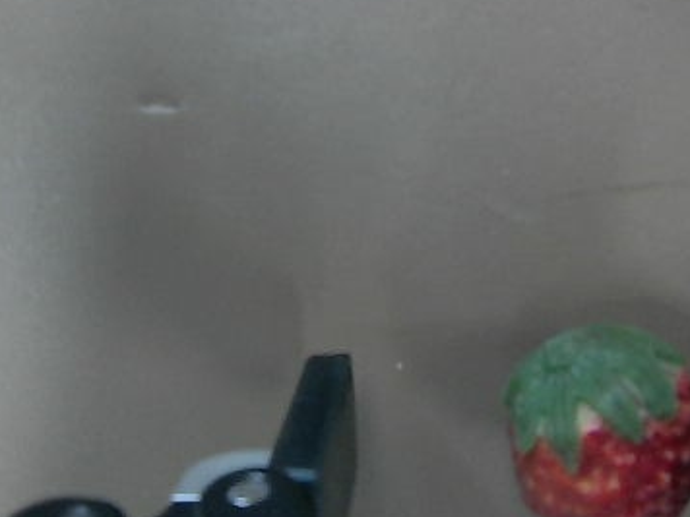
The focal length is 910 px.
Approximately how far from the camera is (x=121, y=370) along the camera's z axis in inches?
6.71

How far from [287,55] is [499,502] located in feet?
0.286

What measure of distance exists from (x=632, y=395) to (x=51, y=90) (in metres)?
0.105

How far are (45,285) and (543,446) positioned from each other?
90mm

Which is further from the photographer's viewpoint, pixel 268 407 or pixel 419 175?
pixel 268 407

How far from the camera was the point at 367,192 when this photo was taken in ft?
0.492

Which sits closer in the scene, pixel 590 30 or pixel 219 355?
pixel 590 30

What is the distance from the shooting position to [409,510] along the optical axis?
0.169m

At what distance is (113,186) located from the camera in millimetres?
158

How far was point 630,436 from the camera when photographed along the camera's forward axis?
0.131m

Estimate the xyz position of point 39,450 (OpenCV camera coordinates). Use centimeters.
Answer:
(-5.6, 3.5, 18.0)

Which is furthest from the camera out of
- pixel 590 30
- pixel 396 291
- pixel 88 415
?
pixel 88 415

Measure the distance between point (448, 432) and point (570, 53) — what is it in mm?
70

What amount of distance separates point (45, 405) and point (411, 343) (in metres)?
0.069

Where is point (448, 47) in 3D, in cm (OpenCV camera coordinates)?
(1.6, -3.3, 13.9)

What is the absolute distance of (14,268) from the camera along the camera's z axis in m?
0.167

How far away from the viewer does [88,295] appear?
0.166 m

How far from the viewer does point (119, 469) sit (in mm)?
178

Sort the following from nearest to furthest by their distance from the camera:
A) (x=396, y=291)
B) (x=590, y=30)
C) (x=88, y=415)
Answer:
(x=590, y=30) < (x=396, y=291) < (x=88, y=415)

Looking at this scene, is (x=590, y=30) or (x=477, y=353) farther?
(x=477, y=353)

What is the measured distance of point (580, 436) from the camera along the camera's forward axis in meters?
0.133

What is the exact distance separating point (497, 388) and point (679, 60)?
63 millimetres

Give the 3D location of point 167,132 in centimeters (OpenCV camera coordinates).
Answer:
(-2.9, -2.1, 15.3)
